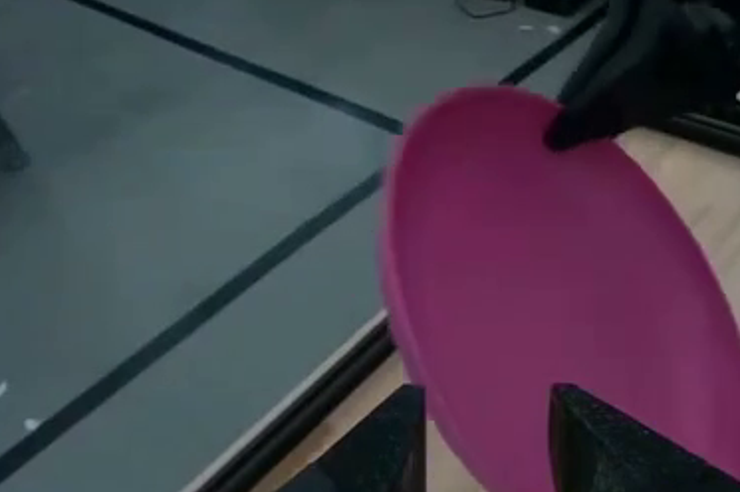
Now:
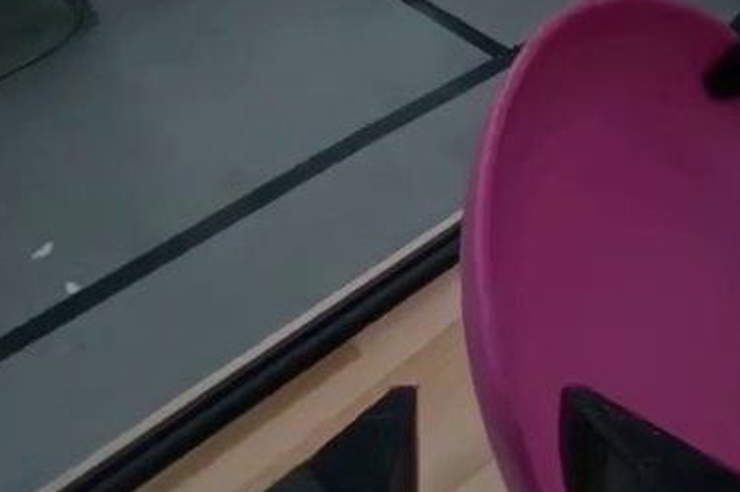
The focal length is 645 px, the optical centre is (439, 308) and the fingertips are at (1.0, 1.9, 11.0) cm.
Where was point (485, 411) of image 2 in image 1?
[455, 450]
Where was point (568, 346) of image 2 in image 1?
[495, 384]
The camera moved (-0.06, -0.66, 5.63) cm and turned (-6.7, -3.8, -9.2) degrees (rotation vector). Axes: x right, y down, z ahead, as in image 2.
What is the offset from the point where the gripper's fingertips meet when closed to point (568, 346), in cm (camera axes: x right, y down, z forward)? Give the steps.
Same point in image 1: (495, 384)
Lens distortion: small
Corrected for the turn = (495, 384) rotated by (6.7, 3.8, 9.2) degrees = (531, 320)
Parallax in x = 531 - 568 = -37 px
Pixels from centre = 531 - 439 = 92 px
Depth = (focal length * move right - pixels from centre * move ahead) / parallax = (645 * (-0.06) - 92 * 5.63) / (-37) = (-38.7 - 517.96) / (-37) = -556.66 / (-37) = 15.0 cm
Right of the camera = (x - centre x) * depth / focal length = (568 - 439) * 15.0 / 645 = 3.0 cm
Down from the camera = (y - centre y) * depth / focal length = (346 - 308) * 15.0 / 645 = 0.9 cm
From the fingertips = (right, down, depth) - fingertips = (3.0, 0.9, 15.0) - (1.0, 1.9, 11.0) = (2.0, -1.0, 4.0) cm
Between the fingers? no
